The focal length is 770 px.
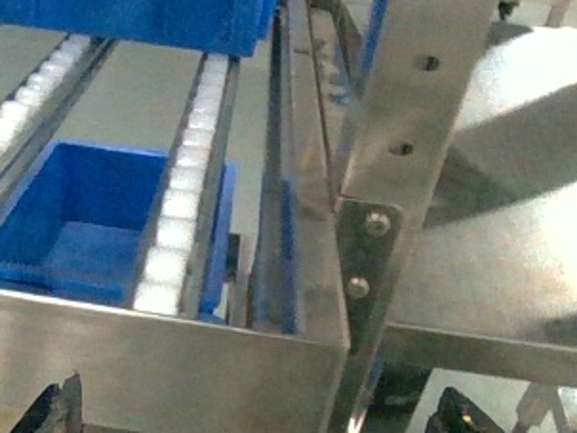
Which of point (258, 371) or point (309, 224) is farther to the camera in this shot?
point (309, 224)

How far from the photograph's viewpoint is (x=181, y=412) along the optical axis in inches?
13.27

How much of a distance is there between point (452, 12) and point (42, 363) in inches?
9.71

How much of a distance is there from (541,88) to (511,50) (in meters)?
0.100

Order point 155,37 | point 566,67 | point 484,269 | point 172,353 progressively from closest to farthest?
point 172,353 → point 484,269 → point 155,37 → point 566,67

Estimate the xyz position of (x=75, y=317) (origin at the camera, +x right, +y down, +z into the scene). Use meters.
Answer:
(-0.089, 0.042, 0.314)

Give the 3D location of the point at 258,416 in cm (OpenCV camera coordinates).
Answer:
(-1.4, 8.9, 33.8)

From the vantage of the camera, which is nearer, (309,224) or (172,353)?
(172,353)

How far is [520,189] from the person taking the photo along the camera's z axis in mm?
724

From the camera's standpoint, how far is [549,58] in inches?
39.18

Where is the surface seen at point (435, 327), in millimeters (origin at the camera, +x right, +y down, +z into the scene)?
(99, 77, 544)

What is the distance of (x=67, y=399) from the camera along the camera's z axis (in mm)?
105

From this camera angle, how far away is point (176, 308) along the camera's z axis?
0.370 metres

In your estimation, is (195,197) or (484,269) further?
(484,269)

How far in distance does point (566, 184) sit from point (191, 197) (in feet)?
1.343

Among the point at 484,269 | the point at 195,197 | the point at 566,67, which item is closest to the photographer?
the point at 195,197

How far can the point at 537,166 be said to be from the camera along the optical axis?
76.4 centimetres

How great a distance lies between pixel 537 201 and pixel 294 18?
321mm

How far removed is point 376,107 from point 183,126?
9.51 inches

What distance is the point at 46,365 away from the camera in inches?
12.82

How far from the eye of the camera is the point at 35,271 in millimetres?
988

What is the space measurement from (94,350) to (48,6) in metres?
0.518

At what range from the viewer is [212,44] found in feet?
2.461
